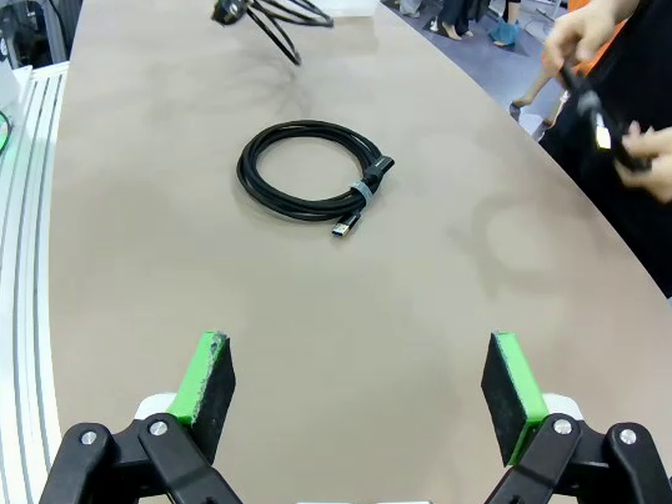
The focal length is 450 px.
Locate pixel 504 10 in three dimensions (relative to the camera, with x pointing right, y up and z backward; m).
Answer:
(1.360, 1.978, -3.138)

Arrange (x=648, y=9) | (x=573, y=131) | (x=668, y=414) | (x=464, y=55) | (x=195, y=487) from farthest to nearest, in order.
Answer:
1. (x=464, y=55)
2. (x=573, y=131)
3. (x=648, y=9)
4. (x=668, y=414)
5. (x=195, y=487)

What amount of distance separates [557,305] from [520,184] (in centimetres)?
17.0

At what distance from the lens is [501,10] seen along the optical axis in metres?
3.286

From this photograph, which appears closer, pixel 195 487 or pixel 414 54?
pixel 195 487

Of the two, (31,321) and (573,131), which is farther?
(573,131)

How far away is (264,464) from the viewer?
27.3 centimetres

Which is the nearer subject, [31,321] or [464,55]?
[31,321]

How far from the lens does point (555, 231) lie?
1.502ft

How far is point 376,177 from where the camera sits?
17.21 inches

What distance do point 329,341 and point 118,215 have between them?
0.231 metres

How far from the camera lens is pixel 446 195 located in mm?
466

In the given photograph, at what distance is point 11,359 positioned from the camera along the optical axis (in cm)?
42.2

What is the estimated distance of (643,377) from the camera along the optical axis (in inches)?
13.89

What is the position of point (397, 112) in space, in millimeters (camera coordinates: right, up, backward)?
(79, 179, -558)

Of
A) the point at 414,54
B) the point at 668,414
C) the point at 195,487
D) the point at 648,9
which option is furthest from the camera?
the point at 414,54

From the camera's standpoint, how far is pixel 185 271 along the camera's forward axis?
362 millimetres

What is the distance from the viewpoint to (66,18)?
1612 mm

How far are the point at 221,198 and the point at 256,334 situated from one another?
150 mm

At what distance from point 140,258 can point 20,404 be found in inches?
9.60

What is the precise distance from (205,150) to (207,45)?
0.271 m

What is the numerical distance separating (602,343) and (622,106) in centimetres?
35.1

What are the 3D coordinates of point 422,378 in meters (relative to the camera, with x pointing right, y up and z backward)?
(0.066, -0.096, -0.330)
